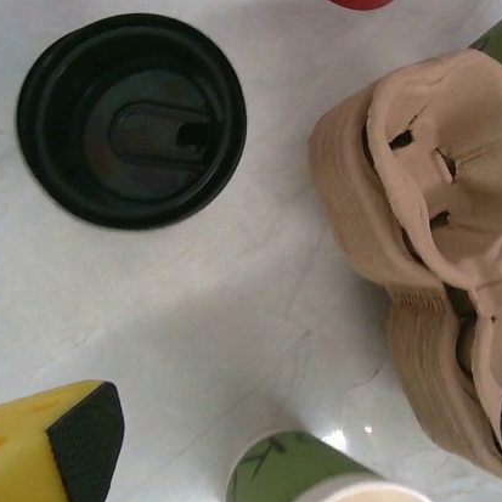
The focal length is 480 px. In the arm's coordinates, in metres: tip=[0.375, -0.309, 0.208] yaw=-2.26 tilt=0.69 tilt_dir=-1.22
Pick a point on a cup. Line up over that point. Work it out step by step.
Cup: pixel (288, 474)
Going straight down, the gripper lands at: (180, 328)
Gap right in the picture ≈ 0.039 m
Gap up in the picture ≈ -0.060 m
Picture right, in the arm's axes = (cos(yaw), sin(yaw)) = (cos(-2.26), sin(-2.26)) = (-0.636, -0.772)
Picture up, in the arm's axes = (-sin(yaw), cos(yaw)) = (0.772, -0.636)
Move = gap right × picture right + gap up × picture up = 0.039 × (-0.636, -0.772) + (-0.060) × (0.772, -0.636) = (-0.071, 0.008) m
New position = tip + move = (0.375, -0.309) + (-0.071, 0.008) = (0.304, -0.301) m
Distance to move = √((-0.071)² + 0.008²) = 0.071 m
Lined up already (within 0.02 m)? 0.071 ≥ 0.02, so no
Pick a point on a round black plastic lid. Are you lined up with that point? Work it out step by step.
Round black plastic lid: pixel (133, 118)
Going straight down, the gripper lands at: (180, 328)
Gap right in the picture ≈ -0.030 m
Gap up in the picture ≈ 0.096 m
Picture right, in the arm's axes = (cos(yaw), sin(yaw)) = (cos(-2.26), sin(-2.26)) = (-0.636, -0.772)
Picture up, in the arm's axes = (-sin(yaw), cos(yaw)) = (0.772, -0.636)
Move = gap right × picture right + gap up × picture up = -0.030 × (-0.636, -0.772) + 0.096 × (0.772, -0.636) = (0.093, -0.038) m
New position = tip + move = (0.375, -0.309) + (0.093, -0.038) = (0.468, -0.347) m
Distance to move = √(0.093² + (-0.038)²) = 0.100 m
Lined up (within 0.02 m)? 0.100 ≥ 0.02, so no
